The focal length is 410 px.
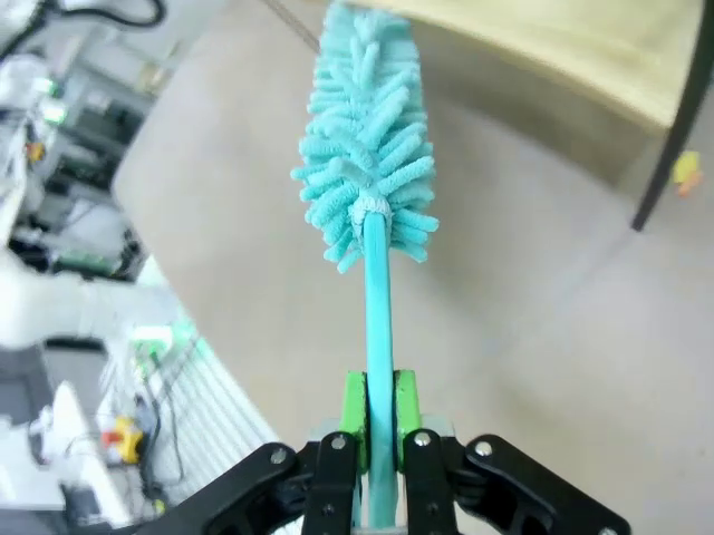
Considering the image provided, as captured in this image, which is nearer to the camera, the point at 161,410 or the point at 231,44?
the point at 231,44

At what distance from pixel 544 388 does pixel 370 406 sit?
23.8cm

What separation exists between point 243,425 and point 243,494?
2.081 feet

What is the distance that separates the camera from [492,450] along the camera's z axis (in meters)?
0.091

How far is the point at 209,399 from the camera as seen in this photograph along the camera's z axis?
721 millimetres

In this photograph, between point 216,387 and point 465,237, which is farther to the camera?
point 216,387

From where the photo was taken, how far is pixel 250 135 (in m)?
0.573

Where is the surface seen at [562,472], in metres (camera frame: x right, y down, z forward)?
(0.179, 0.159, 0.275)

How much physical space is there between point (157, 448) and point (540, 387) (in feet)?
2.706

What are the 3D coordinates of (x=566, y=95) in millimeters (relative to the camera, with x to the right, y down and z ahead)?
(208, -173, 317)

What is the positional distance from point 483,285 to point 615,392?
5.83 inches

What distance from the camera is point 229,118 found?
2.021 ft

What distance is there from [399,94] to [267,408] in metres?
0.406

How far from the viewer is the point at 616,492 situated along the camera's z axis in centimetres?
24.3

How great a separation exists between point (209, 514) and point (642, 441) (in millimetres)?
319

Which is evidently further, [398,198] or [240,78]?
[240,78]

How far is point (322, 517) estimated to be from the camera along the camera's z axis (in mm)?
74

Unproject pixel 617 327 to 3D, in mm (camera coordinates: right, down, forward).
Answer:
(214, 38, 270)

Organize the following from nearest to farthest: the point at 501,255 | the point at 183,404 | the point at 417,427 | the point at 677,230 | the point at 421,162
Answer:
the point at 417,427, the point at 421,162, the point at 677,230, the point at 501,255, the point at 183,404

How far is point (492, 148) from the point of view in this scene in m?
0.355

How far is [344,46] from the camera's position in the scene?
0.615ft

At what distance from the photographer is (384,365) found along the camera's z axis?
13.1 centimetres

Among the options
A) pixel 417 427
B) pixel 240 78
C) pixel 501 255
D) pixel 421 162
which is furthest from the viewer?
pixel 240 78
